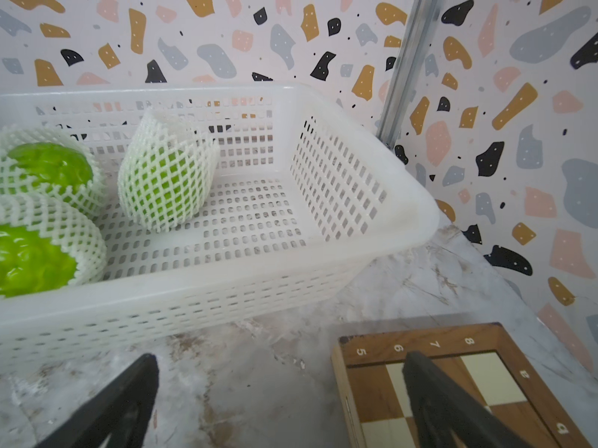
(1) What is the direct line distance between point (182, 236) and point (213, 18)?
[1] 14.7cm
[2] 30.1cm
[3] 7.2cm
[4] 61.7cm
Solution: [2]
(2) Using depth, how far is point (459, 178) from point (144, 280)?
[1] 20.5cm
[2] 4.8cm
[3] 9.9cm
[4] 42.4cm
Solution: [4]
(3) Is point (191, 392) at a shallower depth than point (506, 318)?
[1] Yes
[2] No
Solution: [1]
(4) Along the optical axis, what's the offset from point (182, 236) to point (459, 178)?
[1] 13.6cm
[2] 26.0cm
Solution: [1]
